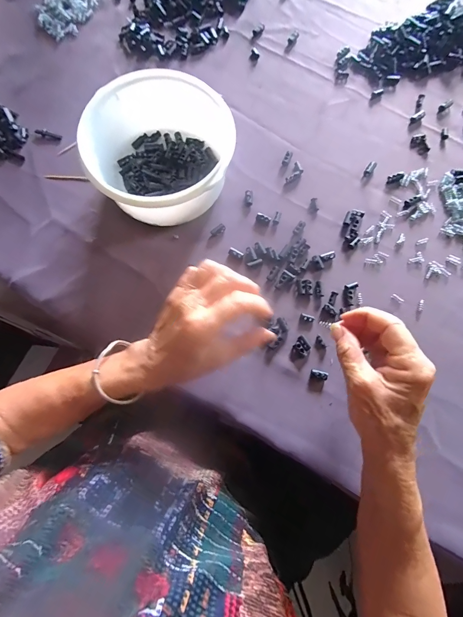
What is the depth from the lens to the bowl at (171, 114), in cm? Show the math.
Opposite edges: (76, 145), (235, 145)
True size across the line of sight ≈ 18.7 cm
Size in pixels = 235 − 76 = 159 px
Focal length ≈ 300 px
Depth = focal length × true size ÷ size in pixels = 300 × 18.7 ÷ 159 = 35.3 cm
